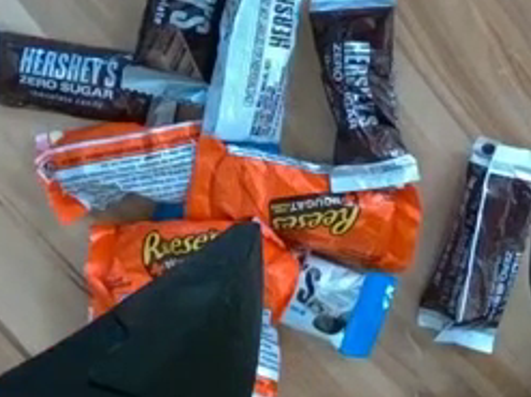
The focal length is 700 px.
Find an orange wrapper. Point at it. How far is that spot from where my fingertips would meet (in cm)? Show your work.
Where the fingertips would meet: at (409, 253), depth ≈ 10.9 cm
Orange wrapper: at (250, 185), depth ≈ 24.5 cm
Forward = object depth − fingertip depth = 24.5 − 10.9 = 13.6 cm
Right of the fingertips ≈ -4.3 cm
Down from the fingertips ≈ 0.0 cm
Distance = √(forward² + right² + down²) = √(13.6² + (-4.3)² + 0.0²) = 14.3 cm
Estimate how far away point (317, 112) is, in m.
0.263
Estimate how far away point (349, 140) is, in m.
0.253
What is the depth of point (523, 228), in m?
0.261
